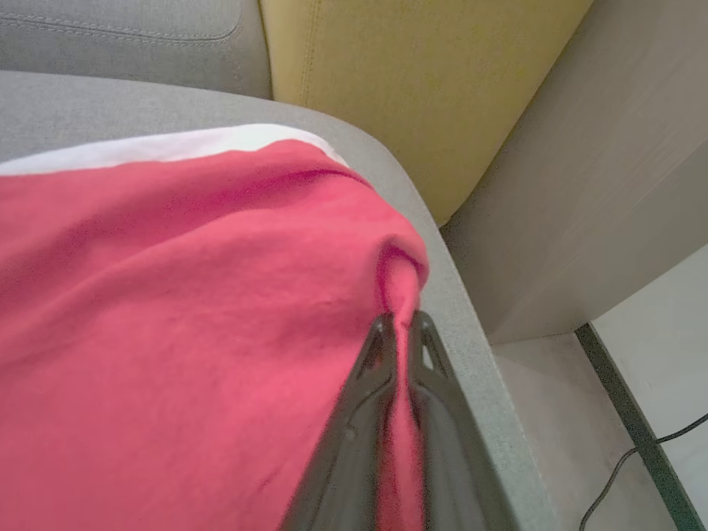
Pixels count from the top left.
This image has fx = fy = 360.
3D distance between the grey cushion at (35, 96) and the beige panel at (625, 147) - 50cm
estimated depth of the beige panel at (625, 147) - 36cm
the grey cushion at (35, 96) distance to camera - 25cm
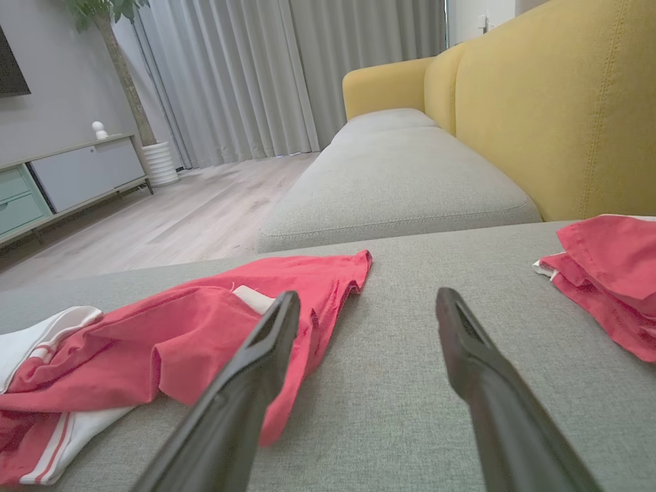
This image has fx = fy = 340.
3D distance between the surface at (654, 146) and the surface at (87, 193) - 288cm
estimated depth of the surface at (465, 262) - 34cm
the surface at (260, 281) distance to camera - 33cm
